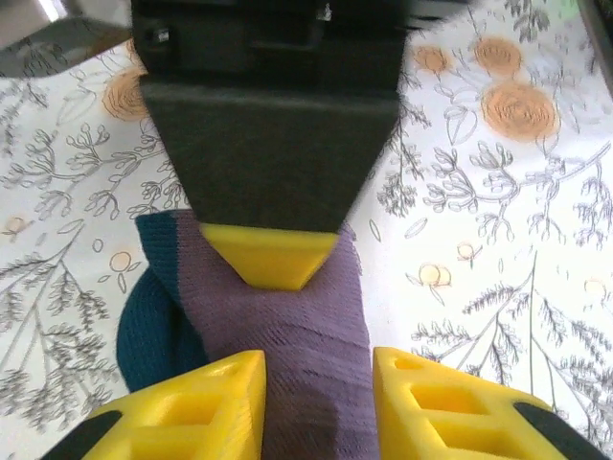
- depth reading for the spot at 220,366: 0.082 m
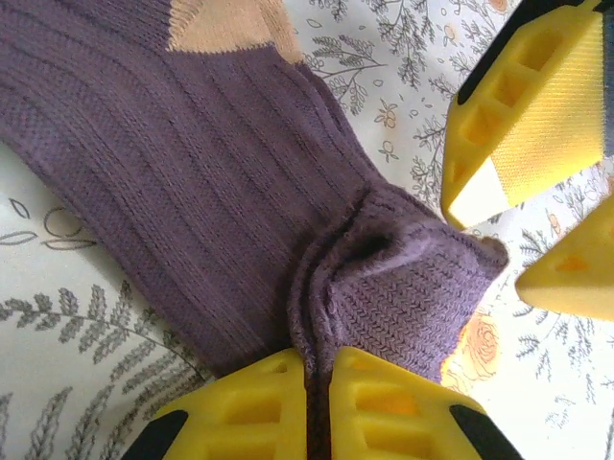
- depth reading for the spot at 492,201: 0.119 m
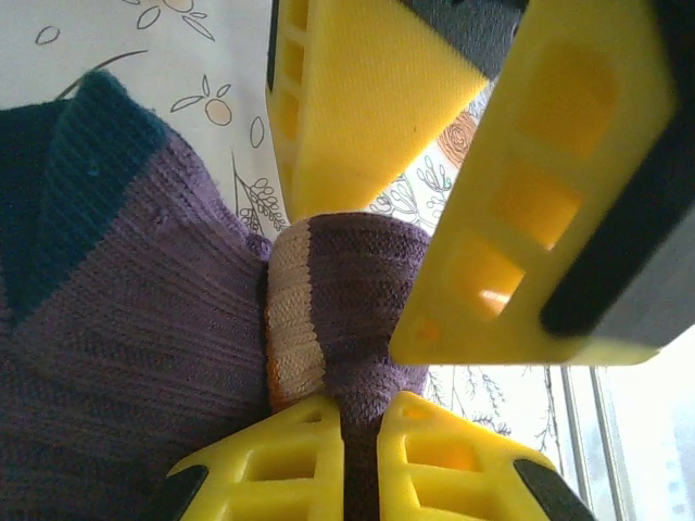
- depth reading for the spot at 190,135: 0.115 m
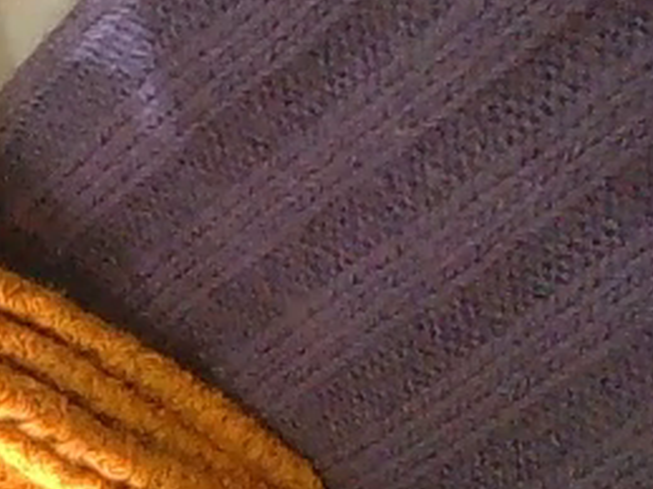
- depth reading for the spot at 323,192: 0.090 m
